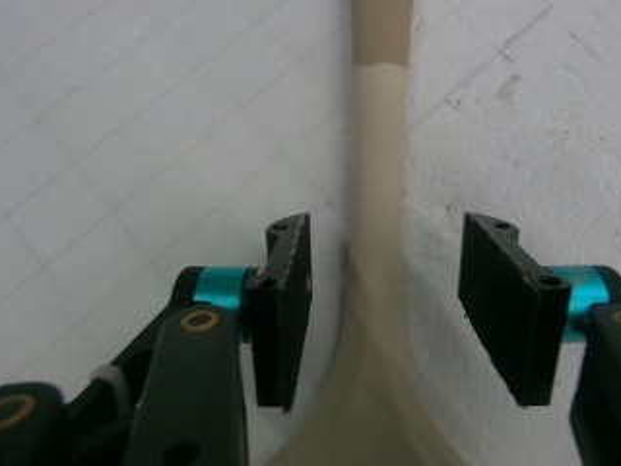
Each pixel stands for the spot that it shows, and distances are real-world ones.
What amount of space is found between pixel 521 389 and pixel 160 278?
0.093m

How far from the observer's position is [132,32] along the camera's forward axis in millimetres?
137

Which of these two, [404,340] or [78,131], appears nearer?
[404,340]

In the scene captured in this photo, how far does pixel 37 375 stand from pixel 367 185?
10.2 cm

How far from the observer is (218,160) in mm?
125

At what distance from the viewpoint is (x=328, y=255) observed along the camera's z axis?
0.381ft

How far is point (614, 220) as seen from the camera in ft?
0.363

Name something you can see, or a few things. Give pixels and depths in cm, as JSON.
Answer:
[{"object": "smooth beige spatula", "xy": [375, 175], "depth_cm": 11.9}]

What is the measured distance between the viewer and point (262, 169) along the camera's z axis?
0.123m

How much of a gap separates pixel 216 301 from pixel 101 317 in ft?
0.194

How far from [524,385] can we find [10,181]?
0.144 metres

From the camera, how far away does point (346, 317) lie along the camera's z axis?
0.366 feet

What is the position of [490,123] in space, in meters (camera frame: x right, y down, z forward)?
(0.053, -0.032, 0.120)

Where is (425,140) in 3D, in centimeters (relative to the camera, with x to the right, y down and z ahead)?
(3.4, -2.7, 12.1)

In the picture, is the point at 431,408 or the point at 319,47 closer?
the point at 431,408

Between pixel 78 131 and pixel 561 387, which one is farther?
pixel 78 131

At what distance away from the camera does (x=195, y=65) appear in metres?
0.132

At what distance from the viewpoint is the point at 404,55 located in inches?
5.00
